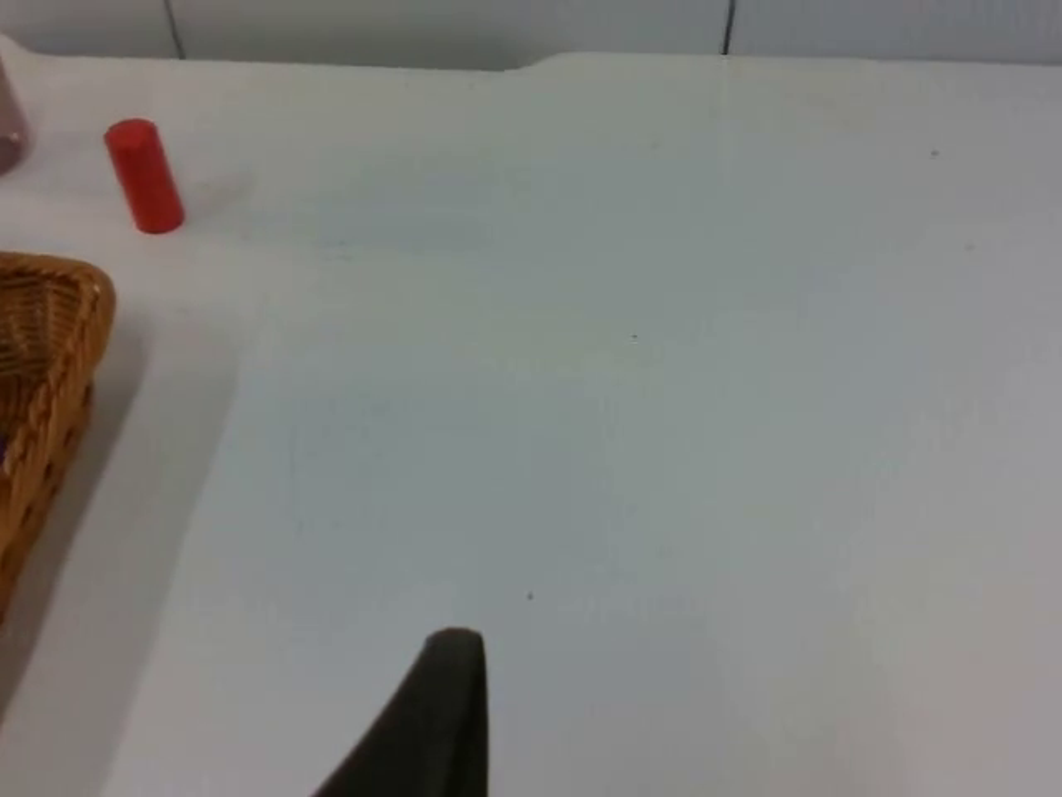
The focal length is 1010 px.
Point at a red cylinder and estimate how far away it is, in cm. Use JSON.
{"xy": [135, 145], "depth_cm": 56.1}
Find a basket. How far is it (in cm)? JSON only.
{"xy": [57, 303], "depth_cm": 49.5}
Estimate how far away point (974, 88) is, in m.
0.695
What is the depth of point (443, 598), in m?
0.438
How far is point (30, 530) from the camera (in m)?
0.447
